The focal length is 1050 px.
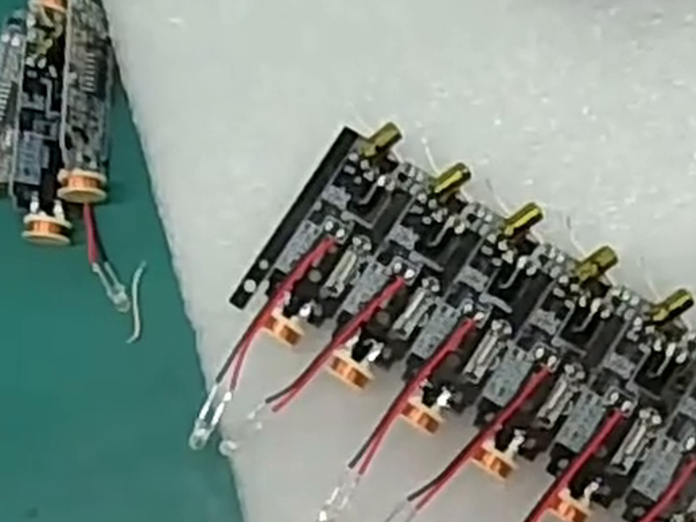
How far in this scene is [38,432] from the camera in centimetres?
22.5

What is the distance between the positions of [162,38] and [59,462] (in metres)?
0.093

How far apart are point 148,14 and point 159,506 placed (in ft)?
0.341

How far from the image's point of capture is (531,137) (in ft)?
0.679

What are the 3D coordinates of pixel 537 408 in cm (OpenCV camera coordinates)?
(3.5, 2.7, 19.1)

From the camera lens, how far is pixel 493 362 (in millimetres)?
194

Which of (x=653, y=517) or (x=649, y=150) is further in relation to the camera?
(x=649, y=150)

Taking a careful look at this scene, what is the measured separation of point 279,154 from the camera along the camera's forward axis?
21.7cm

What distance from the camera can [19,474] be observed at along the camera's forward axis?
22.3 centimetres

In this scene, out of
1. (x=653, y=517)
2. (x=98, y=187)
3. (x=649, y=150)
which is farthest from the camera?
(x=98, y=187)

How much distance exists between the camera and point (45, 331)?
229 mm

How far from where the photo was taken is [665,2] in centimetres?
20.9

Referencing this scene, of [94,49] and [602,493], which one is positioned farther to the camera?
[94,49]

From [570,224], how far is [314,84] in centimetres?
6.0

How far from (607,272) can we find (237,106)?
0.083 m

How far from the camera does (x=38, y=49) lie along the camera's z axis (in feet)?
0.769

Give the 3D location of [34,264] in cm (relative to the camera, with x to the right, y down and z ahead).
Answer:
(-6.8, 0.1, 23.0)

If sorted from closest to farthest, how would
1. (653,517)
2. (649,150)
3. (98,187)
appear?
(653,517), (649,150), (98,187)

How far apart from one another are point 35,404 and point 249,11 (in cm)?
9.5

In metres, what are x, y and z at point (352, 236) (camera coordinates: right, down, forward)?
(0.001, -0.005, 0.204)

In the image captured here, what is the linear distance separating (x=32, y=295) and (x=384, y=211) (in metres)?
0.081

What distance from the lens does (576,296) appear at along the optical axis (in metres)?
0.195

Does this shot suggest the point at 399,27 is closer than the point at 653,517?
No
